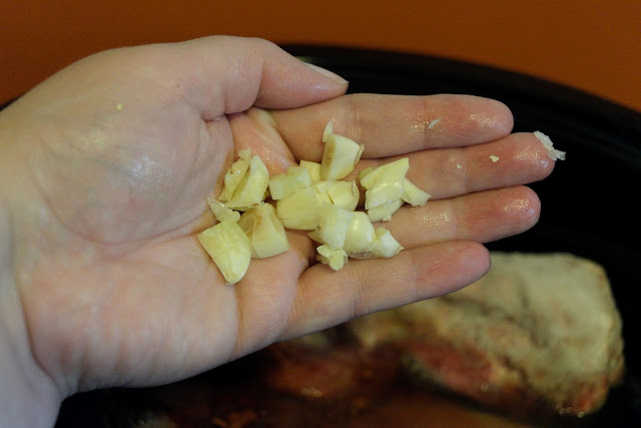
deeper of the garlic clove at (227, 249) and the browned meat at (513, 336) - The browned meat
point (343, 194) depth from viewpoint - 11 inches
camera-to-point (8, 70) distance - 14 inches
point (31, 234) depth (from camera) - 10 inches
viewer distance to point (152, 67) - 10 inches
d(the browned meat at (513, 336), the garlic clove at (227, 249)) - 5 inches
